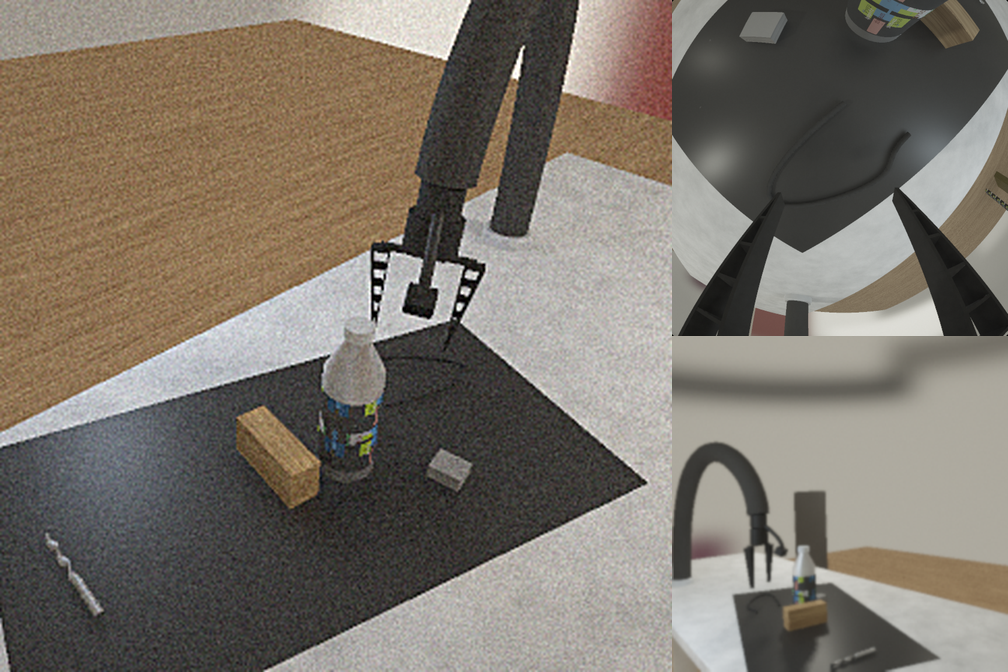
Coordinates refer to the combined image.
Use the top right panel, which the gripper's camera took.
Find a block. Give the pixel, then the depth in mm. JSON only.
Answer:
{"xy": [764, 27], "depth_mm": 79}

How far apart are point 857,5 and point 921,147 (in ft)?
0.53

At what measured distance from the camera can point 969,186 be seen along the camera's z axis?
199 millimetres

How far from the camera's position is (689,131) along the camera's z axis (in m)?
0.12

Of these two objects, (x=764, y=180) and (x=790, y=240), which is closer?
(x=764, y=180)

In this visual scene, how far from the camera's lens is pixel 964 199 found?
4.252 feet

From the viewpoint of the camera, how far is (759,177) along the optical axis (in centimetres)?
15.6

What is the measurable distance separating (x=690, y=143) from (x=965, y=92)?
0.39 m

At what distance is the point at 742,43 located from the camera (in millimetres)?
92

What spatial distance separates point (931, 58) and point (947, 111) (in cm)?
6.9

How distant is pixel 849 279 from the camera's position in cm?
27.8

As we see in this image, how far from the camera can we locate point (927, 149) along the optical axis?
0.16m

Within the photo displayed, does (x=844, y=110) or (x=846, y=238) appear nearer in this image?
(x=844, y=110)

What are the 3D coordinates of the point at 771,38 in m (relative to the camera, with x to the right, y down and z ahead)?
(-0.063, -0.120, 0.088)

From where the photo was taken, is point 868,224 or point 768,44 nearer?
point 768,44

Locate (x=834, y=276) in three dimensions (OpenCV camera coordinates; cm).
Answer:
(-1.3, 24.3, 26.6)

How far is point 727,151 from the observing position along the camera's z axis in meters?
0.14

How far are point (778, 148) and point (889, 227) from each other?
0.19 metres
